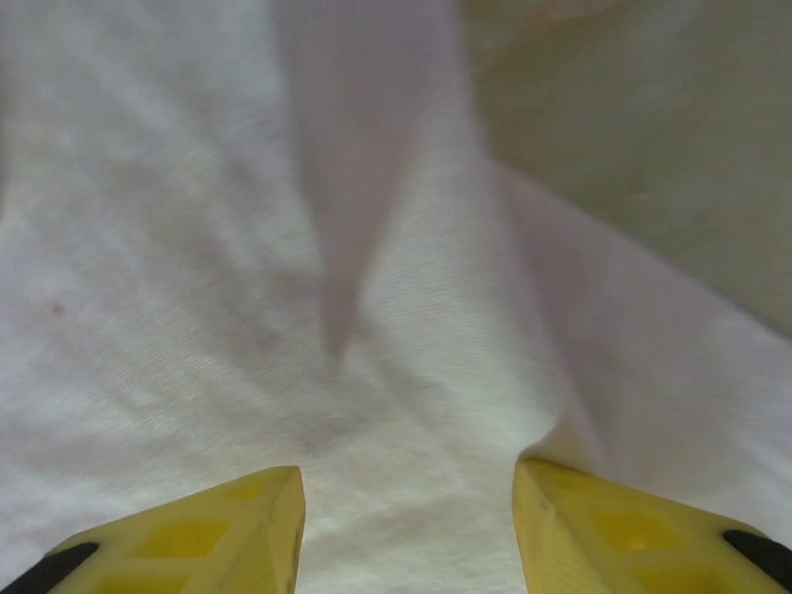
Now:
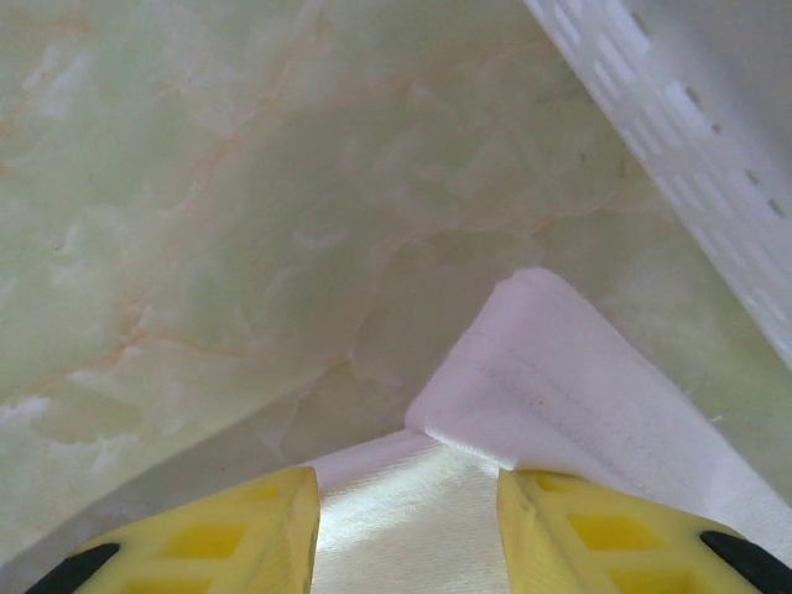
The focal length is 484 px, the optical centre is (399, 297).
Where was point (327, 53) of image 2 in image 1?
out of view
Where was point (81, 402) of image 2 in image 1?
out of view
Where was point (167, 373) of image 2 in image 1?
out of view
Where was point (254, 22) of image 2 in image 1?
out of view
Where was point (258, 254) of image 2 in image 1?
out of view
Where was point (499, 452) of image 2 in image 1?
moved
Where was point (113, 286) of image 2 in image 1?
out of view
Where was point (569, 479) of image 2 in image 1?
on the gripper
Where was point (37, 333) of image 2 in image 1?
out of view
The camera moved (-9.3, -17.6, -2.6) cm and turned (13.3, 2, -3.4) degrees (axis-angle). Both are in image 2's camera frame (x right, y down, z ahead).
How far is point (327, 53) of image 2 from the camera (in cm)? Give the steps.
In image 1: out of view, so can't triangulate
Depth ≈ 11.2 cm
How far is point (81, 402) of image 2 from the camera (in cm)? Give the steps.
In image 1: out of view, so can't triangulate
Depth ≈ 12.4 cm
